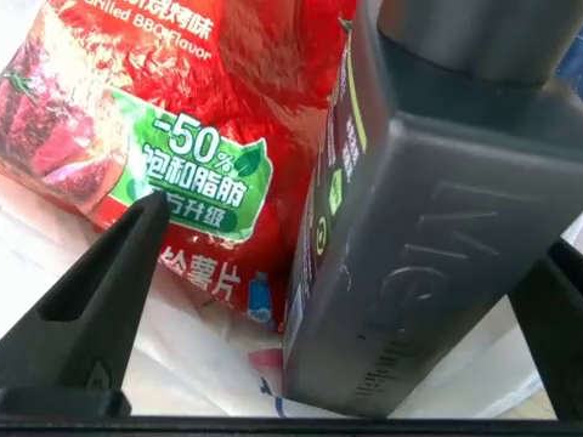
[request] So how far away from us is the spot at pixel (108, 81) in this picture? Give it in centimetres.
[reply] 11.8 centimetres
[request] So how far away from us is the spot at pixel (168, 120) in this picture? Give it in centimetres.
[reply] 12.0 centimetres
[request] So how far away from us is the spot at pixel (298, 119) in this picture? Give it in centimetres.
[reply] 14.6 centimetres
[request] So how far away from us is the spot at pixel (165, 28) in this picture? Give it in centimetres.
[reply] 11.7 centimetres
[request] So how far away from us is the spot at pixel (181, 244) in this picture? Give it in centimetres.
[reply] 12.7 centimetres
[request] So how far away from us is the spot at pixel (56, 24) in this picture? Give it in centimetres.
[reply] 11.6 centimetres
